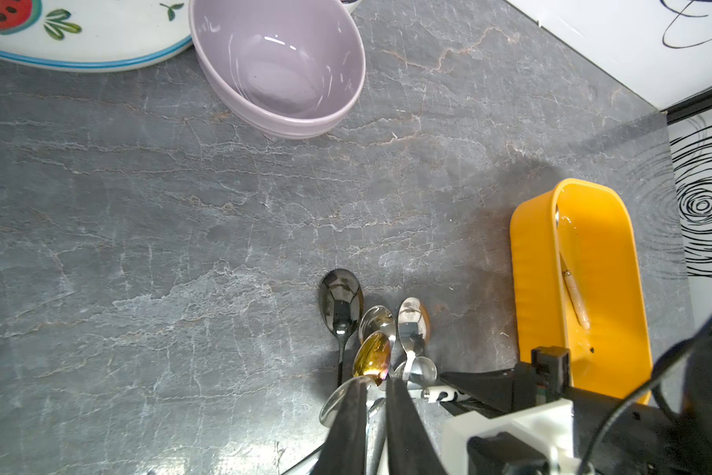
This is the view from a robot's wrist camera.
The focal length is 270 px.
I need to center on the spoon located at <342, 302>. Shift left or right?
left
How far must you still advance to be level with the spoon located at <342, 302>? [meters]
around 0.121m
